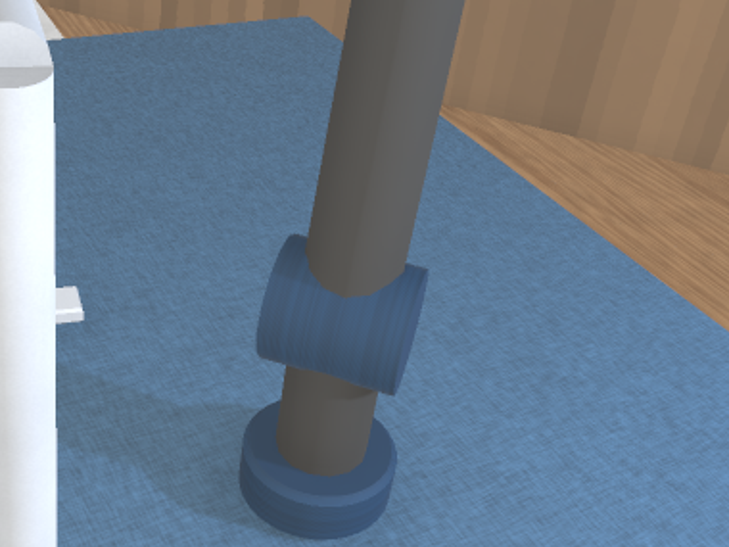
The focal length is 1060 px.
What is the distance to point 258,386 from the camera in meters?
0.71

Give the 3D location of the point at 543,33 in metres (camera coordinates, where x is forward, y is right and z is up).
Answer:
(2.626, 0.445, 0.596)

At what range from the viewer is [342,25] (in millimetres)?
2750

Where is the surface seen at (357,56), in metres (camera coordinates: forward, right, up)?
(0.498, -0.003, 0.103)

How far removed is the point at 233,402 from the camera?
698 mm

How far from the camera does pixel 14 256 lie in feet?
0.78

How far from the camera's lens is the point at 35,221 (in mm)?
236

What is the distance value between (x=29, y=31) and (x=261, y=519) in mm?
439

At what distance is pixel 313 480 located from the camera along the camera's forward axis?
0.60 meters

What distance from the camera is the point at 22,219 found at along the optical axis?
23.4cm

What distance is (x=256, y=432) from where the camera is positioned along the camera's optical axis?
0.63 m

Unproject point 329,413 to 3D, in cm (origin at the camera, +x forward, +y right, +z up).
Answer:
(58.1, -2.0, -7.6)

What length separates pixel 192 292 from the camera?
0.79 metres
